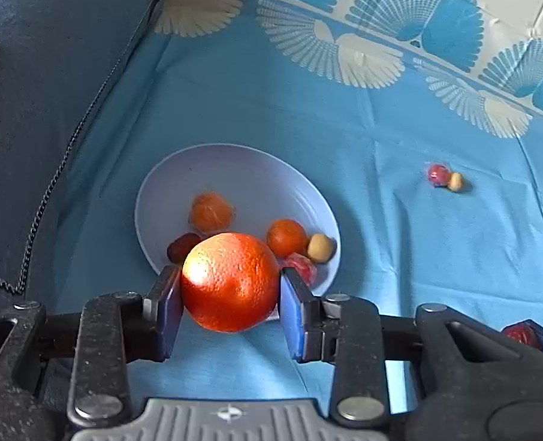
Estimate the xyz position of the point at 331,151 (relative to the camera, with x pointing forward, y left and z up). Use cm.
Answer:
(54.5, -7.4, 8.4)

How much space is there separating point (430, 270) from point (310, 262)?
158 mm

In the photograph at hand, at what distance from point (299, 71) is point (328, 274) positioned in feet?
1.125

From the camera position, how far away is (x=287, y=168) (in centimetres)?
46.8

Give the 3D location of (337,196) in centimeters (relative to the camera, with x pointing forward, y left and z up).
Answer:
(50.3, -7.5, 2.6)

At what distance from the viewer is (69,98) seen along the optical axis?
0.351m

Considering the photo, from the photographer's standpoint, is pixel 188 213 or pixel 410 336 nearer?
pixel 410 336

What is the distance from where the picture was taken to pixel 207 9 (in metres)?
0.641

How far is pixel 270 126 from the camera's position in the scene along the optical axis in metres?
0.536

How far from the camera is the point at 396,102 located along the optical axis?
25.82 inches

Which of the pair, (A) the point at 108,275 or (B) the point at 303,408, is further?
(A) the point at 108,275

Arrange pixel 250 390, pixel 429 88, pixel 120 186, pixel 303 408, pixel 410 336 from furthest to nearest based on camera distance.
pixel 429 88 > pixel 120 186 > pixel 250 390 > pixel 410 336 > pixel 303 408

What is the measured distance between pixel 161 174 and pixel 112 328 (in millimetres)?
339

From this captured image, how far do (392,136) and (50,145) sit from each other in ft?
1.468

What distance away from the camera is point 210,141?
488mm

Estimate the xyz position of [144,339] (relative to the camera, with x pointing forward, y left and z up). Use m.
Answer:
(0.102, 0.030, -0.029)

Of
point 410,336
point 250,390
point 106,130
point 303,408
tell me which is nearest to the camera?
point 303,408

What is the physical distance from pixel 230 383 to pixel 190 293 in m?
0.228

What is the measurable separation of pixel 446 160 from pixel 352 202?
0.202 metres

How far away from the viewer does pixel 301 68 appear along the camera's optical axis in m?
0.632

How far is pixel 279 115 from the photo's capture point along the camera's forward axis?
554 millimetres

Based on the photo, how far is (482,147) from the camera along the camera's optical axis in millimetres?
659

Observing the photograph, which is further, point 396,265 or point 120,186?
point 396,265
